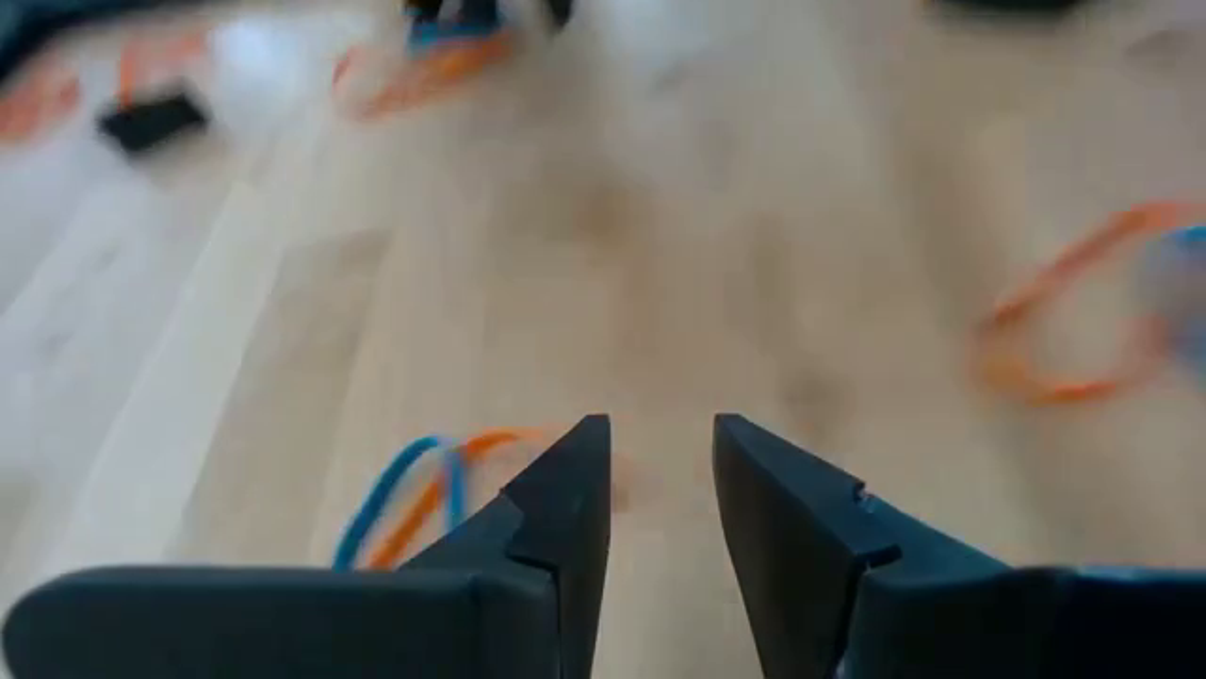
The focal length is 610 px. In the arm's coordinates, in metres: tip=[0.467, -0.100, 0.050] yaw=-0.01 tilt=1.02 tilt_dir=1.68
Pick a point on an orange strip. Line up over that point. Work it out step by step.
Orange strip: at (1154, 217)
Spot straight below the gripper: (692, 552)
Error right in the image ≈ 0.140 m
Error up in the image ≈ 0.082 m
Image right, in the arm's axes = (cos(yaw), sin(yaw)) = (cos(-0.01), sin(-0.01)) = (1.000, -0.010)
Image up, in the arm's axes = (-sin(yaw), cos(yaw)) = (0.010, 1.000)
Move = error right × image right + error up × image up = 0.140 × (1.000, -0.010) + 0.082 × (0.010, 1.000) = (0.141, 0.081) m
New position = tip + move = (0.467, -0.100) + (0.141, 0.081) = (0.608, -0.019) m
Length of the move = √(0.141² + 0.081²) = 0.163 m
Lined up before the move (within 0.02 m)? 0.163 ≥ 0.02, so no
